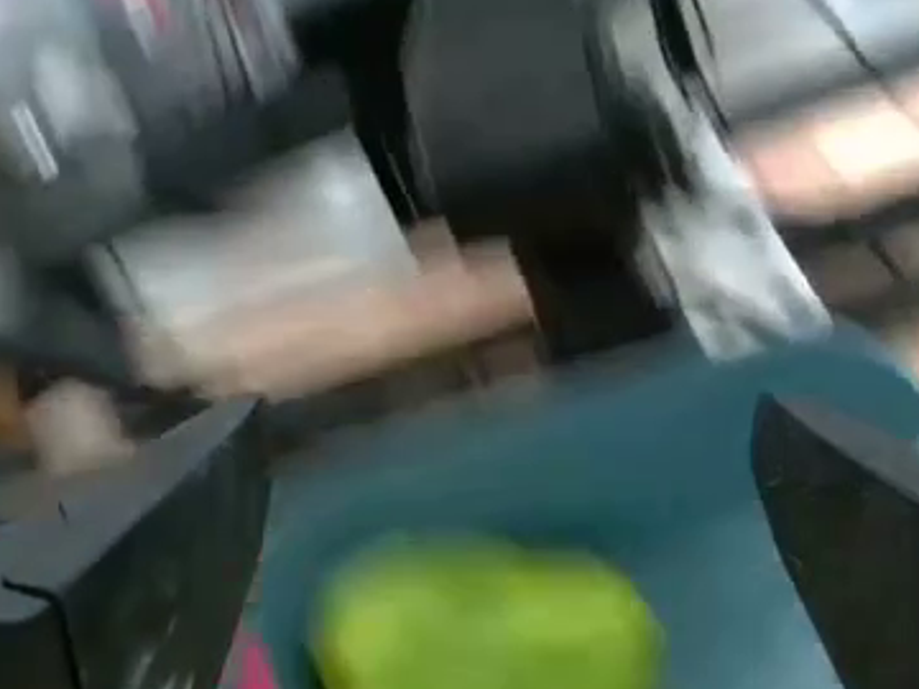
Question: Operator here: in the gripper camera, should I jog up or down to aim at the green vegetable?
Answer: Down

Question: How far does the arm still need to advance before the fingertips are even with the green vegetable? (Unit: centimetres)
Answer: 8.6 centimeters

